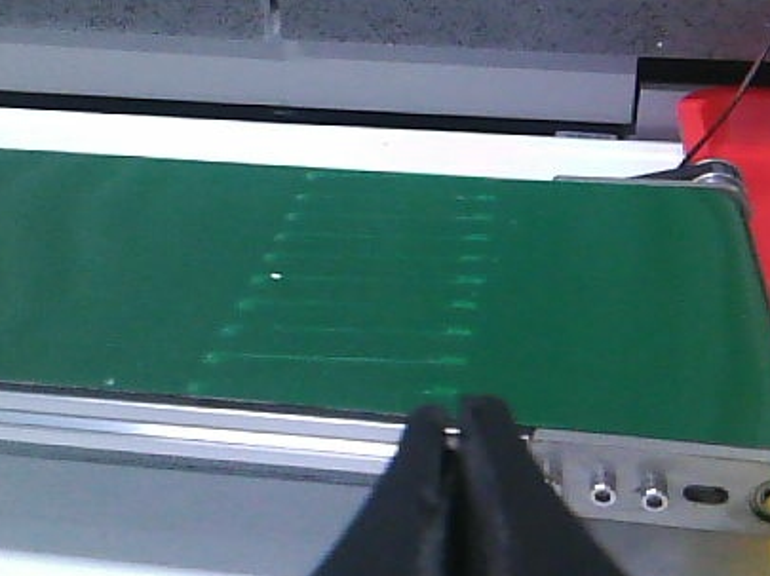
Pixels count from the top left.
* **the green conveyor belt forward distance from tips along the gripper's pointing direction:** 185 mm.
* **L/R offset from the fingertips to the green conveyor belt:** 44 mm to the right.
